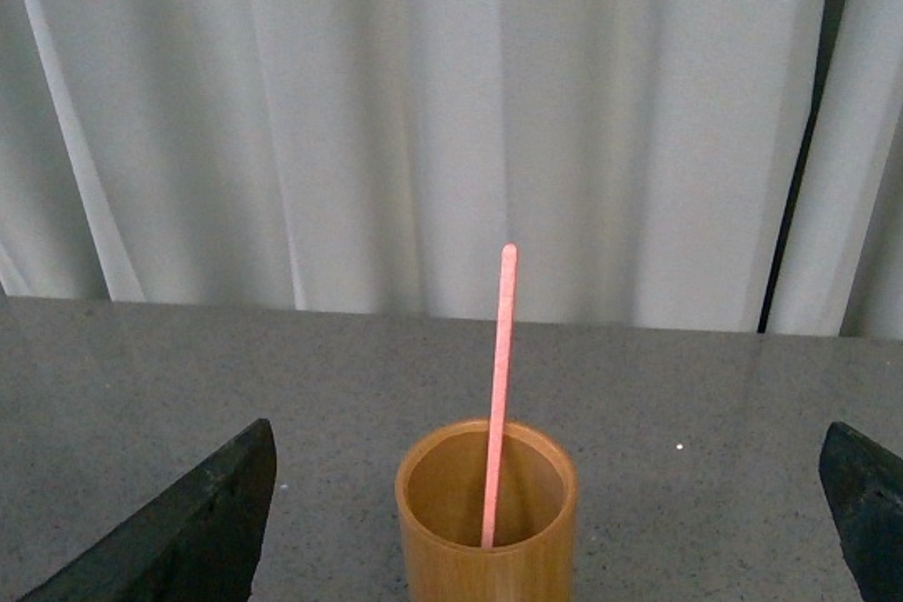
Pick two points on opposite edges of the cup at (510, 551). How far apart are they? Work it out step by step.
Actual span ≈ 7.2 cm
Opposite edges: (404, 551), (572, 551)
Span in the image = 572 - 404 = 168 px
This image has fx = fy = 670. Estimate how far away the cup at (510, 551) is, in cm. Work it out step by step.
Depth = focal length · actual span / span in the image = 670 · 7.2 / 168 = 28.7 cm
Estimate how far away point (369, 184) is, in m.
0.60
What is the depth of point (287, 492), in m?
0.46
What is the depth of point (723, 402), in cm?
53.9
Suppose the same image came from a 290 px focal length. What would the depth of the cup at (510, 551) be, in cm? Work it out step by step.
Depth = focal length · actual span / span in the image = 290 · 7.2 / 168 = 12.4 cm
